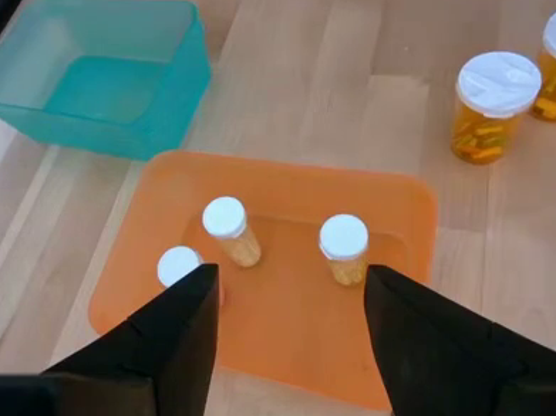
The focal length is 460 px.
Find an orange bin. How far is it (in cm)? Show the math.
Location: (293, 328)
Opposite edges: (236, 369), (294, 164)
Size in pixels = √((294 - 236)² + (369 - 164)²) = 213 px
Actual size ≈ 14.1 cm
Depth = focal length · actual size / size in pixels = 460 · 14.1 / 213 = 30.5 cm
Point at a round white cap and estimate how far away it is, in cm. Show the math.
Location: (344, 230)
Opposite edges: (320, 237), (367, 237)
Size in pixels = 367 - 320 = 47 px
Actual size ≈ 2.6 cm
Depth = focal length · actual size / size in pixels = 460 · 2.6 / 47 = 25.4 cm
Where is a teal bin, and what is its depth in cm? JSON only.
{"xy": [94, 75], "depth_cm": 46.7}
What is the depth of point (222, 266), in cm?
34.1
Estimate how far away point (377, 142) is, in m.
0.358
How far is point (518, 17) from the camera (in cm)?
38.1
